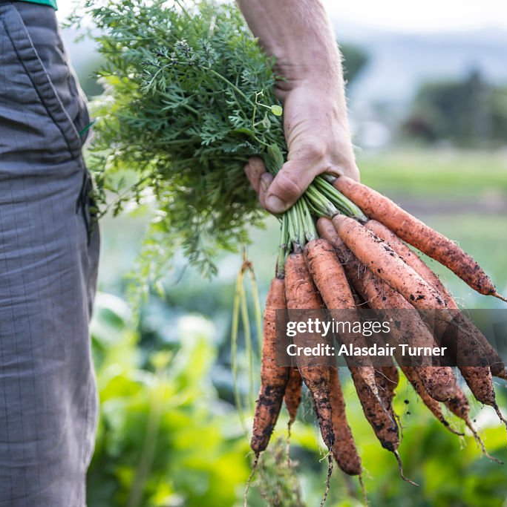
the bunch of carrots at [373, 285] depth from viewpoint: 79cm.
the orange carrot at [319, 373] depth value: 78cm.
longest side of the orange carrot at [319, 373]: 18cm.
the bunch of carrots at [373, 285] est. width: 22cm.
